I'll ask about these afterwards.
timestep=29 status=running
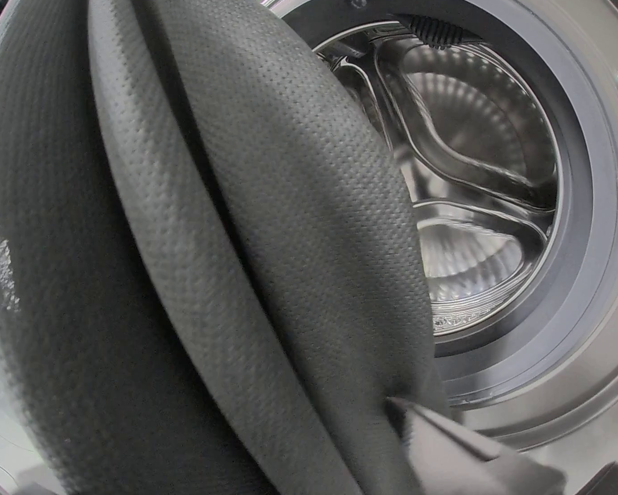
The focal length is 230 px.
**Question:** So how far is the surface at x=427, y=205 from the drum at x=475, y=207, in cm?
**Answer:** About 8.0 cm

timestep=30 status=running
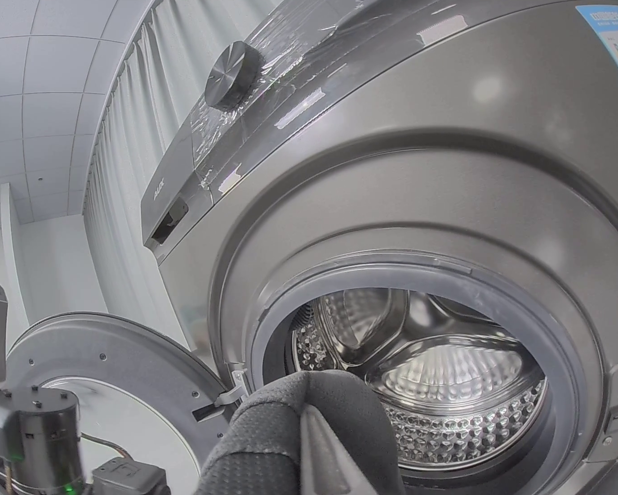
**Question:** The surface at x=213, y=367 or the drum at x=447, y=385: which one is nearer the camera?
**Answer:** The surface at x=213, y=367

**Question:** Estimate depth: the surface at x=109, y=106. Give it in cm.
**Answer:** About 185.0 cm

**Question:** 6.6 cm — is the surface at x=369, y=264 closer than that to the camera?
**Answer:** No

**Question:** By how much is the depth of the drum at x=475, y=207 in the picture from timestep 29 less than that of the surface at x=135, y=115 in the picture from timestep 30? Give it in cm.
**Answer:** 103.7 cm

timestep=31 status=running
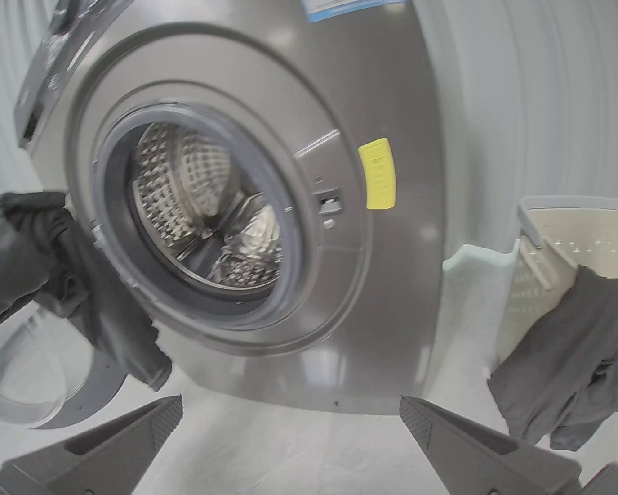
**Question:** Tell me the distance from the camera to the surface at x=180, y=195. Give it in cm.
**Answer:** About 58.2 cm

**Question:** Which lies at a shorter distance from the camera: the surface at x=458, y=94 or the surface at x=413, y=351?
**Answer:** The surface at x=413, y=351

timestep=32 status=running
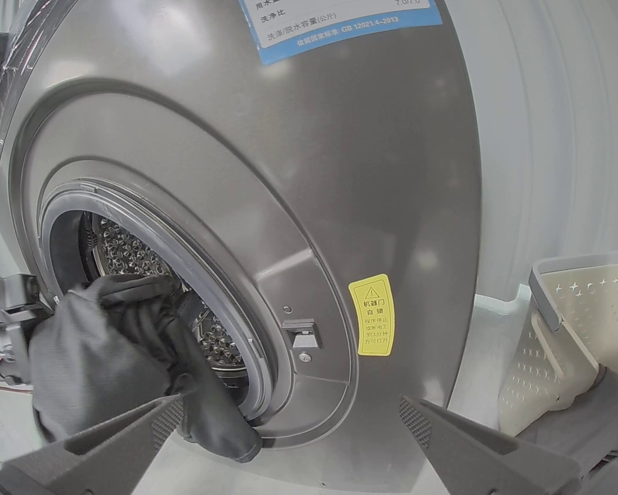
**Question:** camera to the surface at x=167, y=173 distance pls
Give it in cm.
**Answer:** About 10.9 cm

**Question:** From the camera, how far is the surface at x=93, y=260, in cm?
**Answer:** About 26.0 cm

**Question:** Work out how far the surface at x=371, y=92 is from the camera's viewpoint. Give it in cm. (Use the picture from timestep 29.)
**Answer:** About 37.7 cm

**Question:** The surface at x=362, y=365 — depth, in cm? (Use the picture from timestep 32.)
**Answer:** About 13.4 cm

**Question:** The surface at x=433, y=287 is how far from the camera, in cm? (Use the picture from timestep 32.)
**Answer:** About 10.2 cm

